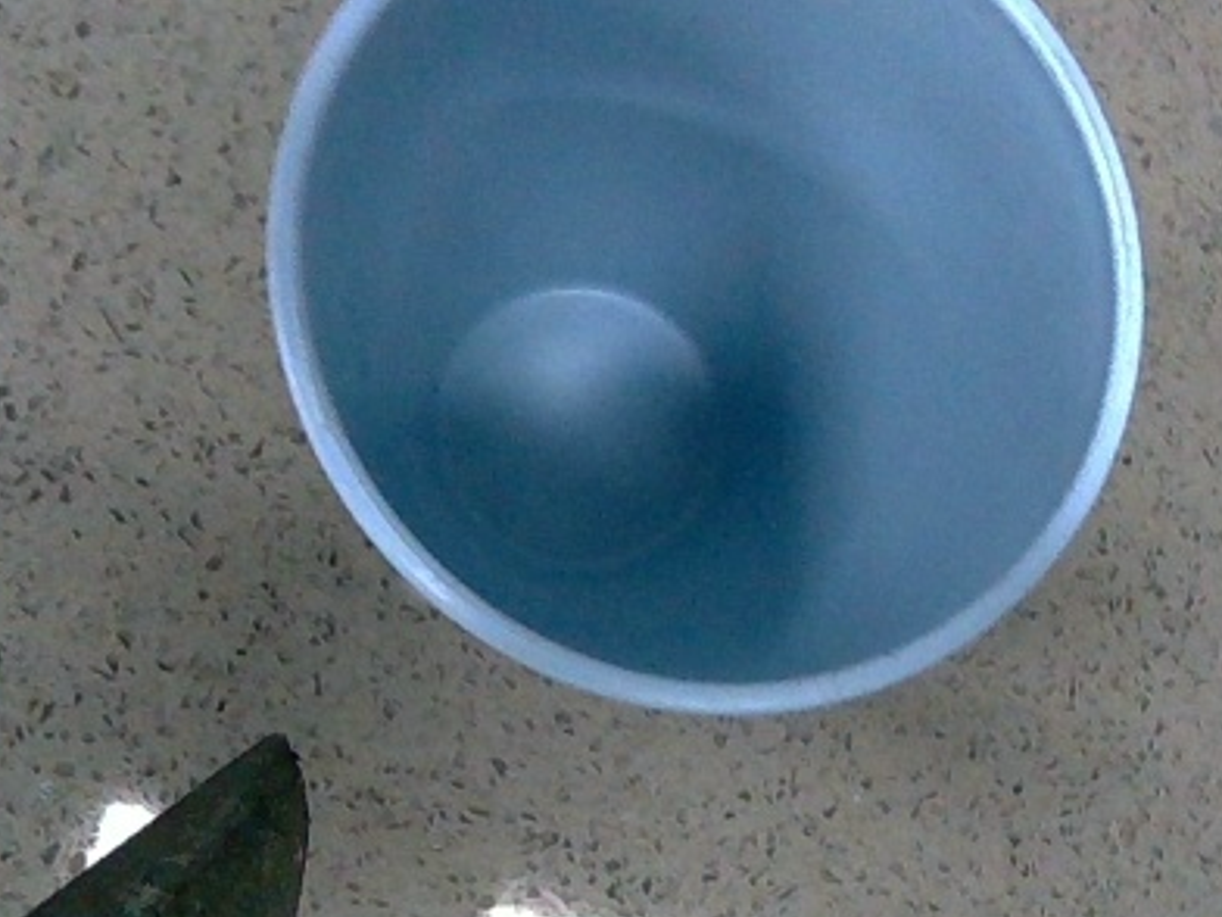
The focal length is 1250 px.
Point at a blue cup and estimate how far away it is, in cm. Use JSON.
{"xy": [706, 263], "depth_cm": 19.0}
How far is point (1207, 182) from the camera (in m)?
0.242
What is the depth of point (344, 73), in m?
0.101
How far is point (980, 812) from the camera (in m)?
0.223
